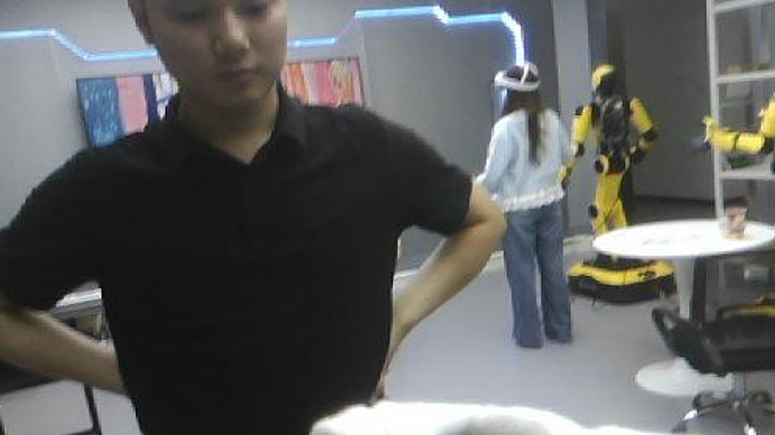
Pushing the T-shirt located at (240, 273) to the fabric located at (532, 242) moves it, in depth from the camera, farther
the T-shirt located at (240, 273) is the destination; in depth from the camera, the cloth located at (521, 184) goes closer
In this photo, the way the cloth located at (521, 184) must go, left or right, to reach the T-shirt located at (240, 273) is left.
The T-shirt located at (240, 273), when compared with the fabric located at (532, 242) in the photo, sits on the left.
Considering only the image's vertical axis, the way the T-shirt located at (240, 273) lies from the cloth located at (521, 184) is down.
